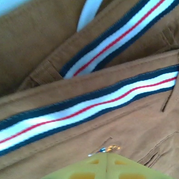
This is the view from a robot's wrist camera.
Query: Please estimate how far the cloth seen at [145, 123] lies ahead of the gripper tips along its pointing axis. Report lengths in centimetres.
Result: 7.2 centimetres.
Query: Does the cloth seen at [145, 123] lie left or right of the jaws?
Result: Right.
